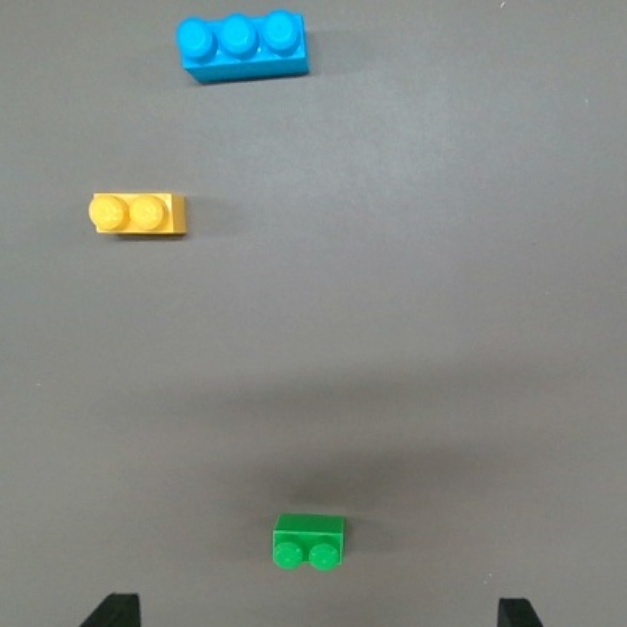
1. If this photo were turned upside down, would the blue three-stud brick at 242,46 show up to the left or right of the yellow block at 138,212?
left
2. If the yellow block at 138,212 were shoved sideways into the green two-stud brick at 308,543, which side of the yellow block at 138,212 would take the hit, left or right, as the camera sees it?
right
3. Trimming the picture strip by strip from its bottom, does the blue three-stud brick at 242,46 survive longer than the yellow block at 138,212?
yes
